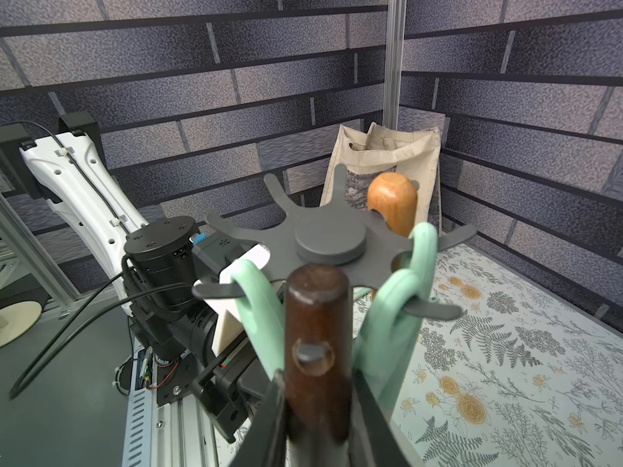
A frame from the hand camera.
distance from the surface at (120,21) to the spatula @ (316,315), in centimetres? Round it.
70 cm

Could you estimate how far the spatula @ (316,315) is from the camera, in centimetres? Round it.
7 cm

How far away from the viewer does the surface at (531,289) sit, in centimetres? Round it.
57 cm

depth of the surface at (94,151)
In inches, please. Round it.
13 in

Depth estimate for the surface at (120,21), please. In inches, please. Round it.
20 in

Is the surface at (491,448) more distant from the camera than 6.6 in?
yes

